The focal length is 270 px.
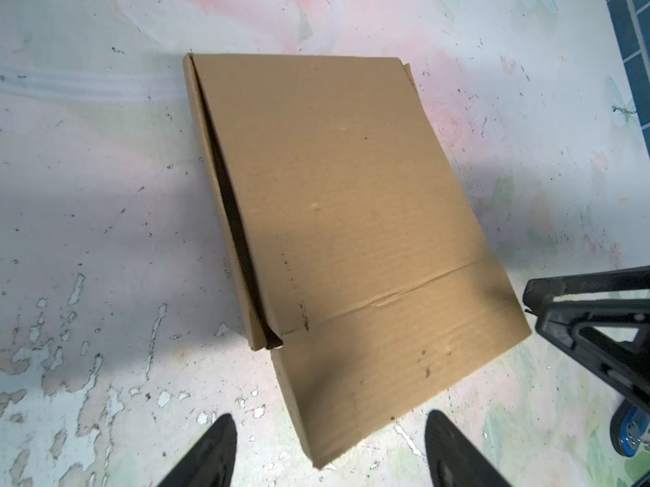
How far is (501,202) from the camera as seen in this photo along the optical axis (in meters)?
0.307

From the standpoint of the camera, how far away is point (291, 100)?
172 mm

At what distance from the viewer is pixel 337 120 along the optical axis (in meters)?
0.179

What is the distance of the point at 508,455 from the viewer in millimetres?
241

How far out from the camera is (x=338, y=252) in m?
0.146

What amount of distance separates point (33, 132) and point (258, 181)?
5.71 inches

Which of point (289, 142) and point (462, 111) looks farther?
point (462, 111)

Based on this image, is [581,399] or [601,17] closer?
[581,399]

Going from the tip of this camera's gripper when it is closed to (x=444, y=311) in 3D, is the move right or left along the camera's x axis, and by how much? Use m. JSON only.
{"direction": "right", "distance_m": 0.067}

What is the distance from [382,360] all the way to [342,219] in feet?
0.237

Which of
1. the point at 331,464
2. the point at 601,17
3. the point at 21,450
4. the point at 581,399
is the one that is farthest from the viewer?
the point at 601,17

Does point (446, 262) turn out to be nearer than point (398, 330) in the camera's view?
No

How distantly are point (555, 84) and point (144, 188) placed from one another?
1.706ft

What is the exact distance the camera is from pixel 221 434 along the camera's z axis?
0.079m

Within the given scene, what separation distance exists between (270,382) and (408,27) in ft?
1.164

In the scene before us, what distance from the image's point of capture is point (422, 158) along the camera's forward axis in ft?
0.627

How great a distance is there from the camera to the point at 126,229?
0.177 metres

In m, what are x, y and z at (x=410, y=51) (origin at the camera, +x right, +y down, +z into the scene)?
(0.090, -0.188, 0.305)

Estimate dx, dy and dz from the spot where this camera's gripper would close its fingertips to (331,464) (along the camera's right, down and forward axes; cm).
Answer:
(0.4, 9.1, 9.6)

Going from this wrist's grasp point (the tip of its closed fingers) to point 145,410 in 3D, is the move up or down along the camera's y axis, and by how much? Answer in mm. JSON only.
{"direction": "down", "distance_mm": 35}

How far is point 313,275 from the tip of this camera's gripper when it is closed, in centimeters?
6.5

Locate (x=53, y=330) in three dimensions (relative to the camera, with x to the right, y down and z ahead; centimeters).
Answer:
(-15.3, 4.6, 15.3)

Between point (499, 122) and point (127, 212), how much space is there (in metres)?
0.387

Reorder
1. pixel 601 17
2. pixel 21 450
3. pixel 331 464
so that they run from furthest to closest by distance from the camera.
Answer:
pixel 601 17 → pixel 331 464 → pixel 21 450

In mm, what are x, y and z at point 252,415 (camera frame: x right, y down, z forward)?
(-49, 108, 176)

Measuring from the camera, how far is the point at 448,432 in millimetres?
75

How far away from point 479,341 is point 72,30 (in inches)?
12.39
